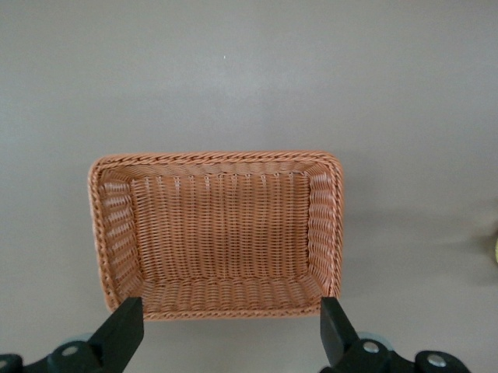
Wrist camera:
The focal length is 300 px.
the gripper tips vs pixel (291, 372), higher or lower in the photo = Higher.
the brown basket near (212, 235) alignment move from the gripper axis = Left 53 millimeters / down 37 millimeters.
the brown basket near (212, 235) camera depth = 478 millimeters.
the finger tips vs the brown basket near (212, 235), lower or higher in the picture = Lower.
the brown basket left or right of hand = Left.
